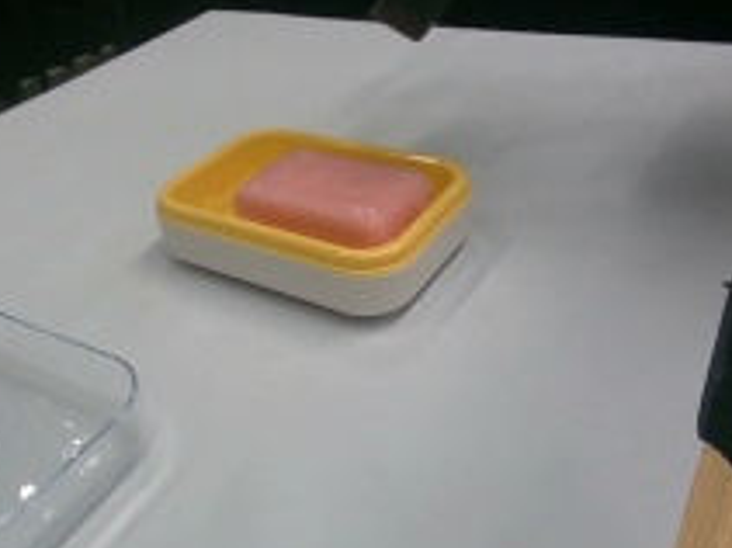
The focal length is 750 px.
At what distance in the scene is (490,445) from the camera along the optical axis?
0.855 ft

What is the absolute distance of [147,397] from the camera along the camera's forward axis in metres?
0.285

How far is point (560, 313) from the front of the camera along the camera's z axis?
12.52 inches

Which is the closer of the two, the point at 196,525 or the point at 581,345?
the point at 196,525

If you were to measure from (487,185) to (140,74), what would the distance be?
336mm

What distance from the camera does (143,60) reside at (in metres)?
0.635

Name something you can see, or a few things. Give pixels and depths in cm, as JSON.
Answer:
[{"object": "lid", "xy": [50, 435], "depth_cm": 26.7}, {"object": "dish", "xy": [310, 272], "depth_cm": 30.5}]

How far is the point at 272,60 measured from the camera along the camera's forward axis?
61.0 cm

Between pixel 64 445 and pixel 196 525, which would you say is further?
pixel 64 445

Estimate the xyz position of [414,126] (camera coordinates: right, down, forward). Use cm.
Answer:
(2.9, -9.3, 48.0)

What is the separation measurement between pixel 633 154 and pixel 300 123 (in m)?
0.201

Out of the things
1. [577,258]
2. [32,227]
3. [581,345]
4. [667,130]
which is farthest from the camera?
[667,130]

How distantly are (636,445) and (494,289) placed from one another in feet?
0.309

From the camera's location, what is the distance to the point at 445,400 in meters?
0.278

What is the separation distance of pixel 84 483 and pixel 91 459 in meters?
0.011

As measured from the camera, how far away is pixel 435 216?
1.042 feet

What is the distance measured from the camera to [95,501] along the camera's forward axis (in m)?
0.241

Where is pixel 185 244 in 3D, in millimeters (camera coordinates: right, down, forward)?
(-83, -14, 337)
